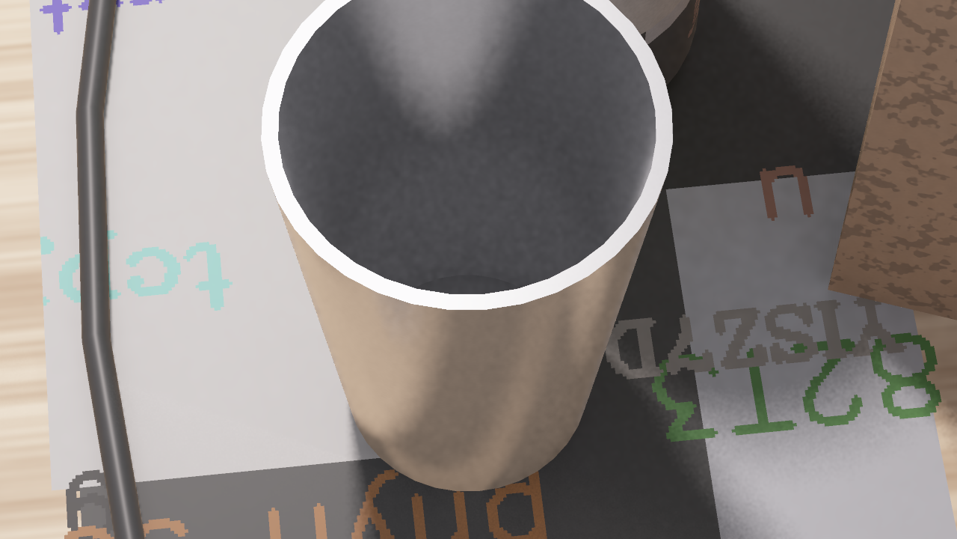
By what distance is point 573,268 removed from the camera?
500mm

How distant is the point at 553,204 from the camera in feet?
1.913

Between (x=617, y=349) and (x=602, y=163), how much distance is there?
71 mm

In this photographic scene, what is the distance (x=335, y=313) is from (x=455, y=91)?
2.33 inches

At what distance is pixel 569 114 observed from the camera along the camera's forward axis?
555 millimetres

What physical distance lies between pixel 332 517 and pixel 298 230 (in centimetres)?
11.0

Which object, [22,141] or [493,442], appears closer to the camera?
[493,442]

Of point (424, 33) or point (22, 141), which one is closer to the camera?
point (424, 33)

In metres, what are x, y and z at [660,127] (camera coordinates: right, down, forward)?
(0.033, -0.025, 0.513)

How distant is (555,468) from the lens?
1.975ft

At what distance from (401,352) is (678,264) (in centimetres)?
11.6

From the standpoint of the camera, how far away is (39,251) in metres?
0.624

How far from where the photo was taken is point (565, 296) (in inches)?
19.79

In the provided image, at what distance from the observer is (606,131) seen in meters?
0.547

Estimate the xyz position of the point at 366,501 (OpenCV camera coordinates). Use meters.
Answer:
(-0.023, 0.048, 0.598)

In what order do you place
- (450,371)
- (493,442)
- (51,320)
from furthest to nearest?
(51,320)
(493,442)
(450,371)

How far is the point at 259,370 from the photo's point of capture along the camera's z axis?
61.2 centimetres
